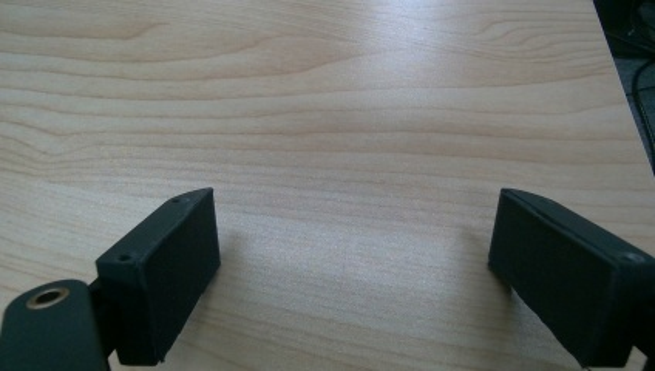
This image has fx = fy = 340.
**Question:** how far away is the surface at column 600, row 223 from the camera in this shot
**Answer:** 109 mm

**Question:** please estimate depth for the surface at column 200, row 311
**Answer:** 97 mm

**Question:** Based on this photo, what's the distance between the surface at column 251, row 190 and the surface at column 104, row 167?
**Answer:** 54 mm

**Question:** Can you tell how far the surface at column 433, row 115 is from the camera?
**Answer:** 130 mm

**Question:** The surface at column 244, row 161: more than 200 mm from the lens or not?
**Answer:** no

